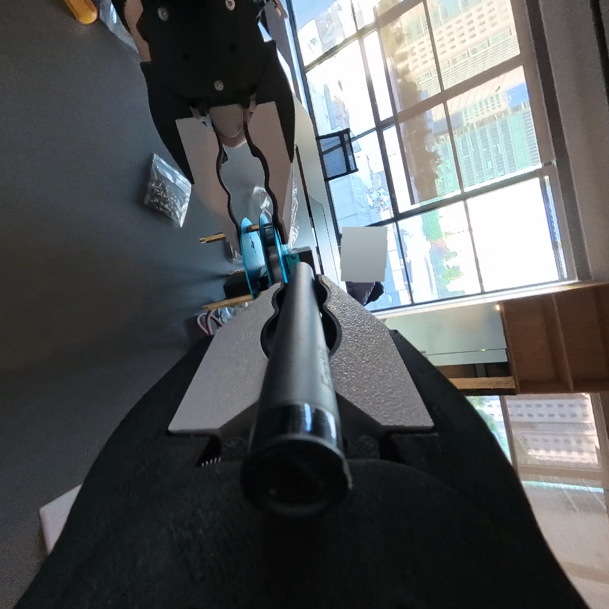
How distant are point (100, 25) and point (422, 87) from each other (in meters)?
4.084

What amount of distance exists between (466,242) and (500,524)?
145.44 inches

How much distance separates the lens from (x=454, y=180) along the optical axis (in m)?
3.067

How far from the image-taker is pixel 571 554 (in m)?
2.815

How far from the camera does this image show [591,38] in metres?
2.268

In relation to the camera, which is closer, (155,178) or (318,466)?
(318,466)

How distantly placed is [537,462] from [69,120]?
4362mm

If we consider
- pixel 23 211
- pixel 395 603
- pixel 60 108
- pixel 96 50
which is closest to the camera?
pixel 395 603

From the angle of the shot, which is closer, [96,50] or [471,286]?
[96,50]

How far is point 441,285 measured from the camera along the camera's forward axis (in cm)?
327.6

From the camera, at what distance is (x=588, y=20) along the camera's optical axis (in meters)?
2.264

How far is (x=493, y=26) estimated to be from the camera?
2.752 meters

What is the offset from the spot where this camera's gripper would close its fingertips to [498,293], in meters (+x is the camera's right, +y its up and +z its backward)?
(2.175, 0.106, -2.714)

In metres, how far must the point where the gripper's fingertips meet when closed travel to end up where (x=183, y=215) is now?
0.177

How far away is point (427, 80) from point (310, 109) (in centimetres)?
152.1

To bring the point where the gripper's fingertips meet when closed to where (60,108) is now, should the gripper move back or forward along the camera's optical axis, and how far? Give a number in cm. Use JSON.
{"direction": "forward", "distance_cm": 2.9}

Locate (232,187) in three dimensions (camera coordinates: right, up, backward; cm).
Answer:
(-9.7, 15.9, -34.7)

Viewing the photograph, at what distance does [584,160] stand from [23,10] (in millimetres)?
3742

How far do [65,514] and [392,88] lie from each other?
4.413m

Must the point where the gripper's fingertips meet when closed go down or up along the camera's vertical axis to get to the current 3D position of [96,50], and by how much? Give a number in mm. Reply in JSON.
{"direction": "up", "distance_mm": 198}

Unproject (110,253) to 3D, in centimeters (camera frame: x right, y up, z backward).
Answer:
(-14.7, 3.9, -19.4)

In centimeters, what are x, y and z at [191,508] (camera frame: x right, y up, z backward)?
(-2.1, -3.7, -4.7)

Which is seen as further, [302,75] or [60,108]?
[302,75]

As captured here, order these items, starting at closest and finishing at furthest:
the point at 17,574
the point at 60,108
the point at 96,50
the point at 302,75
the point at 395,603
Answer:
the point at 395,603 < the point at 17,574 < the point at 60,108 < the point at 96,50 < the point at 302,75

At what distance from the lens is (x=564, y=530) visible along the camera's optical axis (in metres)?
2.820

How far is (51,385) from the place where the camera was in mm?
152

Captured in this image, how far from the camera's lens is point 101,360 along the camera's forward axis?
0.580ft
